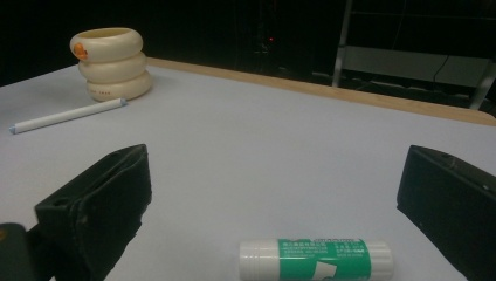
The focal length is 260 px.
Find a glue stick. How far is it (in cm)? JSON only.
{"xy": [274, 259], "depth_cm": 16.0}
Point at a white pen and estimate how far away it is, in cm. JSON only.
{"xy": [48, 120], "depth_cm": 35.0}
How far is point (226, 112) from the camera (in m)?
0.371
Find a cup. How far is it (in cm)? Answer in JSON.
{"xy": [105, 48], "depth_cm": 36.1}
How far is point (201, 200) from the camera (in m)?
0.232
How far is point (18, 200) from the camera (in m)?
0.236
